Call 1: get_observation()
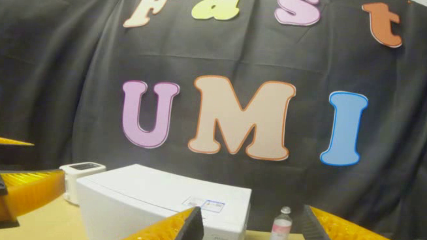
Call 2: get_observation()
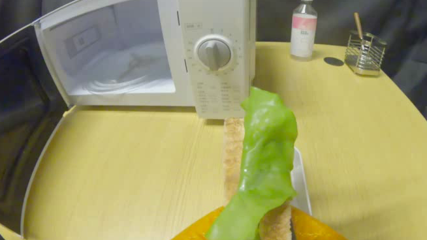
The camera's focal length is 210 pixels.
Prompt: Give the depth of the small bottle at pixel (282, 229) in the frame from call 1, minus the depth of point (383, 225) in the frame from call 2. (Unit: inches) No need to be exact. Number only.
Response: 16

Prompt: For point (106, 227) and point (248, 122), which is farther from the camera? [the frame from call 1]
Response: point (248, 122)

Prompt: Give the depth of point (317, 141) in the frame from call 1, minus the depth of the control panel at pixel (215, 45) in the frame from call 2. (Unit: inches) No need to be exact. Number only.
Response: 18

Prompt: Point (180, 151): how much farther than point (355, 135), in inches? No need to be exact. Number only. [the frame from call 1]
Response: 7

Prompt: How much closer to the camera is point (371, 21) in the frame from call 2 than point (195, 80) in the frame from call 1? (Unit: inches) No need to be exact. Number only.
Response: 14

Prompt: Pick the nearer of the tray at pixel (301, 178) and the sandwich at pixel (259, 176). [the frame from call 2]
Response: sandwich

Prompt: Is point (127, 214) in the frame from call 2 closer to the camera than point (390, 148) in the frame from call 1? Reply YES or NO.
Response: YES

